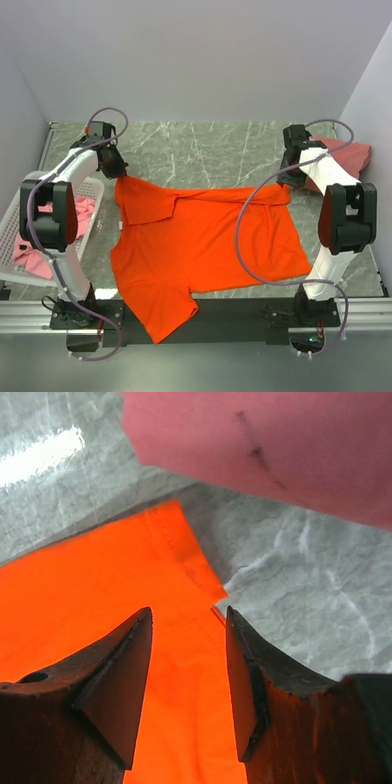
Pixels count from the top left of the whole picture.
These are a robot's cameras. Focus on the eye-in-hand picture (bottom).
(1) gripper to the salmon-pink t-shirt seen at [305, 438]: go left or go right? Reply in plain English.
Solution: Right, that's it.
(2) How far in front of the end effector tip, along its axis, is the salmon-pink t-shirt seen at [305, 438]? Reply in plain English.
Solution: Looks like 27 millimetres.
